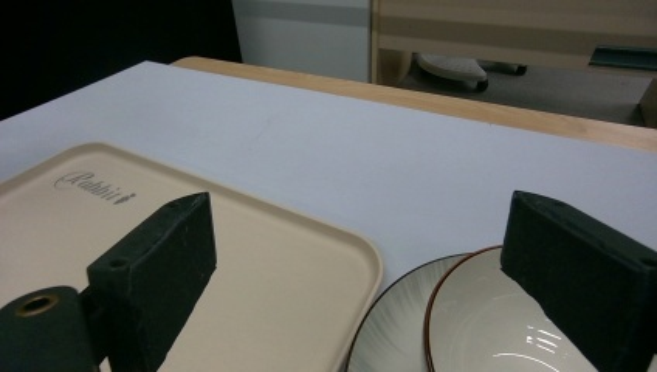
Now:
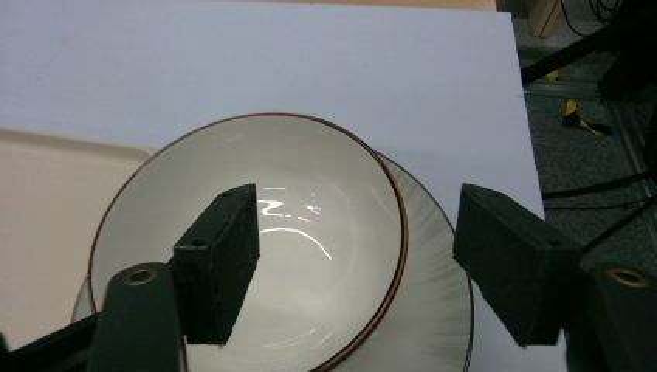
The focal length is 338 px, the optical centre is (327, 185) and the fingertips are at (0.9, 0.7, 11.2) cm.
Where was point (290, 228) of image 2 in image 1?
[525, 356]
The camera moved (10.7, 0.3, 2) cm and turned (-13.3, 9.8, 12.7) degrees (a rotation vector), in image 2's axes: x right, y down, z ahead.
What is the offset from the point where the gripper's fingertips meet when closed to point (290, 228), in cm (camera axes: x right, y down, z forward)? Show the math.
Same point in image 1: (525, 356)
Lens distortion: small
Corrected for the turn = (525, 356) rotated by (13.3, -9.8, -12.7) degrees = (463, 224)
Shift in x = 463 − 290 = 173 px
Pixels from centre = 463 − 327 = 136 px
Depth = (focal length × move right − pixels from centre × move ahead) / shift = (338 × 10.7 − 136 × 2) / 173 = (3616.6 − 272) / 173 = 3344.6 / 173 = 19.3 cm
Right of the camera = (x − centre x) × depth / focal length = (290 − 327) × 19.3 / 338 = -2.1 cm
Down from the camera = (y − centre y) × depth / focal length = (228 − 185) × 19.3 / 338 = 2.5 cm
Offset = (right, down, depth) − fingertips = (-2.1, 2.5, 19.3) − (0.9, 0.7, 11.2) = (-3.0, 1.8, 8.1) cm
Between the fingers? no
